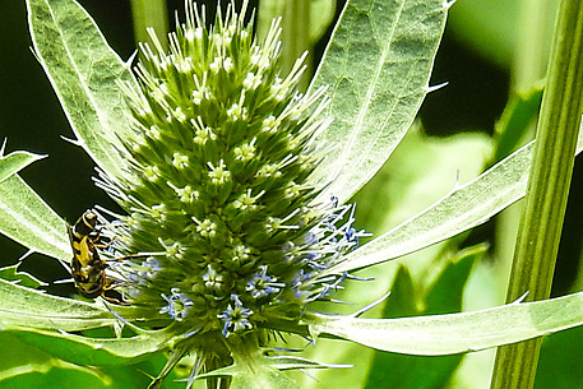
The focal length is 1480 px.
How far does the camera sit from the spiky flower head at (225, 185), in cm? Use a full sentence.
Looking through the camera, the spiky flower head at (225, 185) is about 9.7 cm away.
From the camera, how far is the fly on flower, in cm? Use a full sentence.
The depth of the fly on flower is 9.5 cm.
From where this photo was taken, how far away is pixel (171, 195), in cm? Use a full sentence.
The z-distance from the camera to pixel (171, 195) is 10.0 cm.
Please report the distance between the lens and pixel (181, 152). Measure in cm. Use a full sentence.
From the lens, pixel (181, 152) is about 9.9 cm away.
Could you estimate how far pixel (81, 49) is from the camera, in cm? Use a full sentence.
The camera depth at pixel (81, 49) is 10.4 cm.
